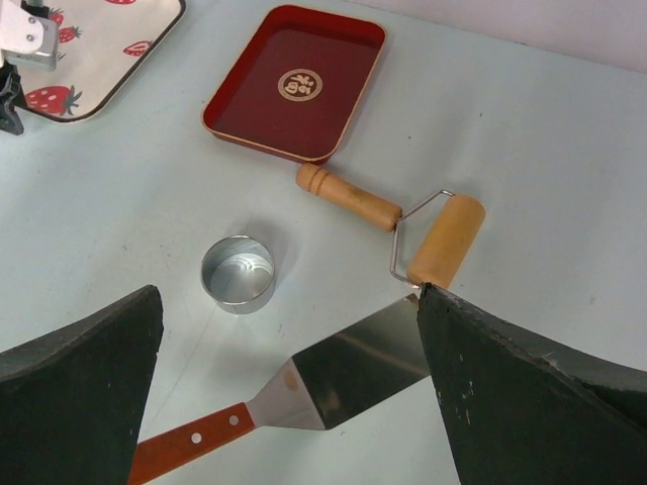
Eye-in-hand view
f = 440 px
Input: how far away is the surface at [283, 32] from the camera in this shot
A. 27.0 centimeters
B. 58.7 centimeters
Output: B. 58.7 centimeters
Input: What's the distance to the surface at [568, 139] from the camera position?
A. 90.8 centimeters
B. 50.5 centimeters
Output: B. 50.5 centimeters
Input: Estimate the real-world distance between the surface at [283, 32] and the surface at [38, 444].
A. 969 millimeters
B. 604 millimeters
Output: B. 604 millimeters
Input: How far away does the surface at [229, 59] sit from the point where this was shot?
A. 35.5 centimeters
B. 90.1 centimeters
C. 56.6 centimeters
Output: C. 56.6 centimeters
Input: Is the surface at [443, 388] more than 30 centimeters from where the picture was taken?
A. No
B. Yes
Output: A. No
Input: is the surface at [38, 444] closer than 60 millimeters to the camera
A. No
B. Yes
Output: A. No
